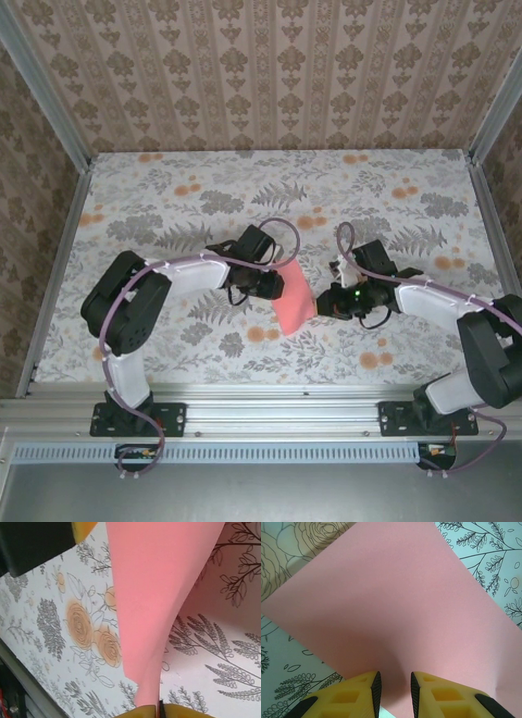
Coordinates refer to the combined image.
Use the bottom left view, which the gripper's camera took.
> What's the camera depth reading for the paper located at (168, 550)? Give it in inches. No need to be exact.
5
> Say the depth of the surface at (105, 641). Give it in inches. No need to be exact.
8
> Is it the case that the surface at (227, 707) is closer to the camera than the surface at (114, 640)? True or false?
true
